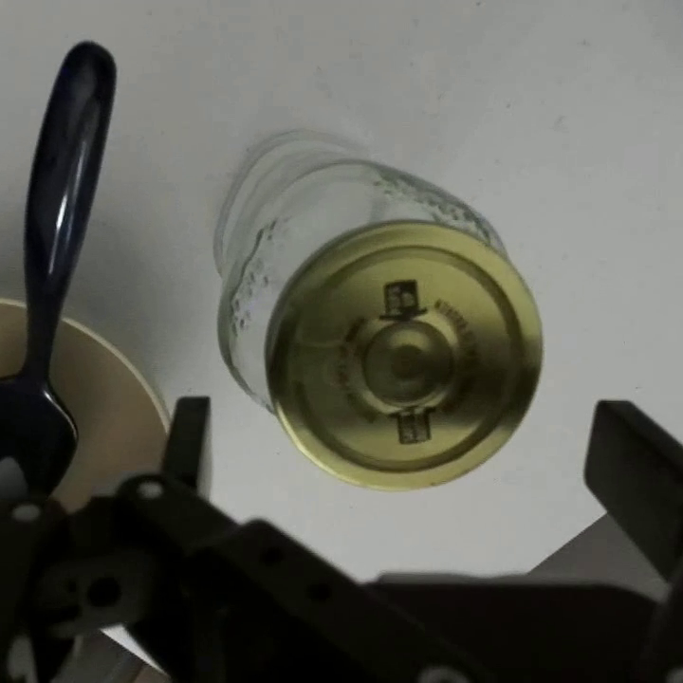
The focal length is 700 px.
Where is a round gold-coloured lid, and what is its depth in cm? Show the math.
Location: (406, 330)
Endpoints: (267, 355), (541, 355)
Span in the image = 541 - 267 = 274 px
True span ~ 6.4 cm
Depth = focal length * true span / span in the image = 700 * 6.4 / 274 = 16.4 cm
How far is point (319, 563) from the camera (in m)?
0.090
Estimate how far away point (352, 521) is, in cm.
39.5
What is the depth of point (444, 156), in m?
0.322
